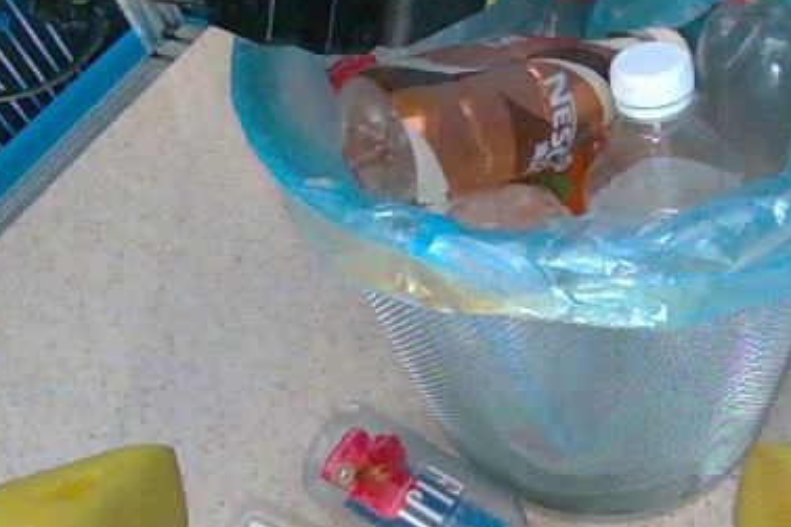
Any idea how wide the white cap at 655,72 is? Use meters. 0.031 metres
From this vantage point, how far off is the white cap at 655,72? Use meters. 0.319 metres
